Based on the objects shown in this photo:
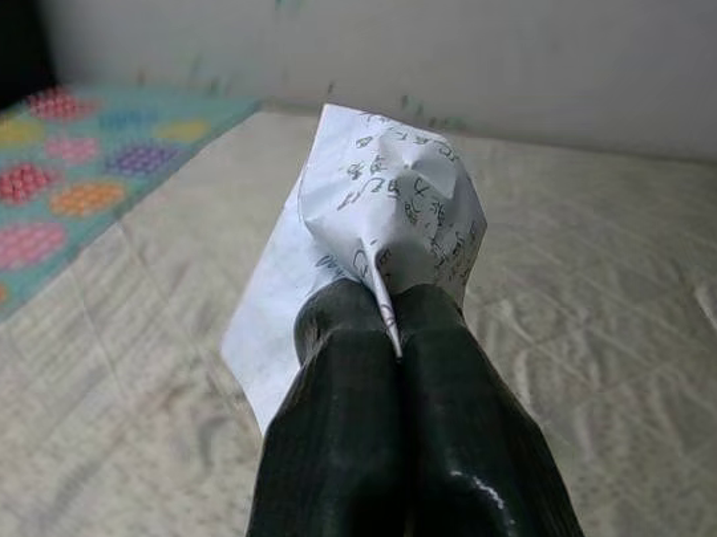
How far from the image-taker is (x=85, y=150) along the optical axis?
42.05 inches

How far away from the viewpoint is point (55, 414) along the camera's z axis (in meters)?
0.545

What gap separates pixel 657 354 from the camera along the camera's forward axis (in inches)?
26.57

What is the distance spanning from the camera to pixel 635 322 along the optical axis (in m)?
0.722

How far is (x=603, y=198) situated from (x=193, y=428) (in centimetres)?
82.0

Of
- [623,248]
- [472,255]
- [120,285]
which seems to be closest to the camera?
[472,255]

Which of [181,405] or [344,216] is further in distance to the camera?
[181,405]

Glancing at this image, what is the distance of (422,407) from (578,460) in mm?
543

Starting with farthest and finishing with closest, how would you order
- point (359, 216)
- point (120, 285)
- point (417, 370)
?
point (120, 285) > point (359, 216) > point (417, 370)

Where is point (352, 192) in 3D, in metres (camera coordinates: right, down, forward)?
(-0.001, -0.014, 0.106)

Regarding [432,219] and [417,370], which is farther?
[432,219]

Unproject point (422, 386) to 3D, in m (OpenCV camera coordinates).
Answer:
(0.008, 0.015, 0.067)

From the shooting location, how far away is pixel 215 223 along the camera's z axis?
0.876 m

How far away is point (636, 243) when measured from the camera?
0.887 meters

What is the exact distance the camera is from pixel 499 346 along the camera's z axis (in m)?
0.667

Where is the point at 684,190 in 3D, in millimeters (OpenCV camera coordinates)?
(611, -146, 1048)

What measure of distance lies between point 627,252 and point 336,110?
84.3 cm

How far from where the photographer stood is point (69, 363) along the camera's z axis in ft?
1.979

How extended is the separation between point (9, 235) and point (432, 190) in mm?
894

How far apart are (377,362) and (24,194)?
1040 mm

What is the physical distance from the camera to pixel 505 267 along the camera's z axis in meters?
0.811

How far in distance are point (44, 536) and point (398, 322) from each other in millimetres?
497
